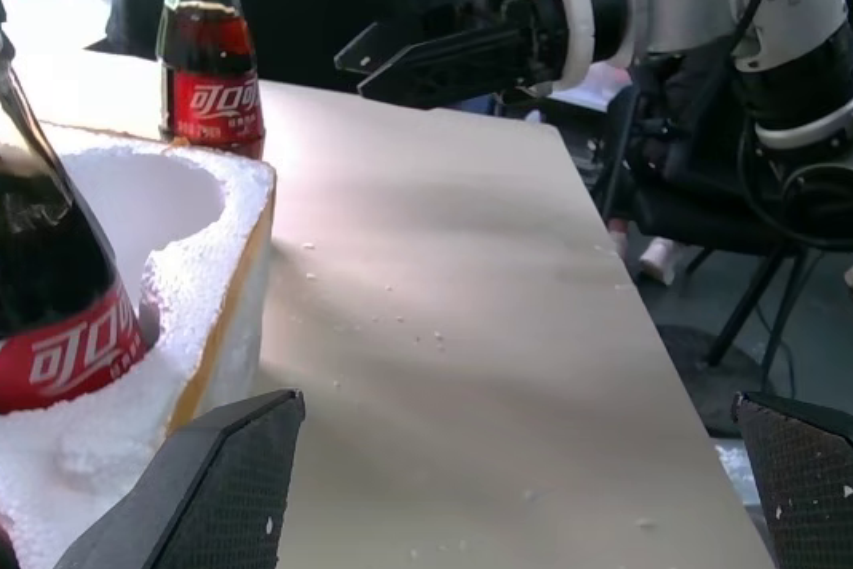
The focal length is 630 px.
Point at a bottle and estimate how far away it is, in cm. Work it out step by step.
Location: (203, 40)
Endpoints: (163, 71), (255, 65)
Size in pixels = √((255 − 163)² + (71 − 65)²) = 92 px
Physical size ≈ 4.6 cm
Depth = focal length × physical size / size in pixels = 630 × 4.6 / 92 = 31.5 cm
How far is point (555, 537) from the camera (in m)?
0.26
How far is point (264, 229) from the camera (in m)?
0.23
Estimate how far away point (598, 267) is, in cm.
44.3
